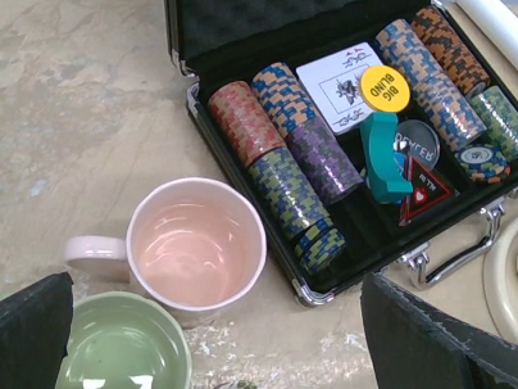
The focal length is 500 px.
Counting items across the picture from one side, which side, left or right, should you count from for the pink cup to be counted after the handle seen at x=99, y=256?
Answer: Left
Camera's view: is leftward or rightward the way to push the handle so it ends up touching the pink cup?
Answer: Rightward
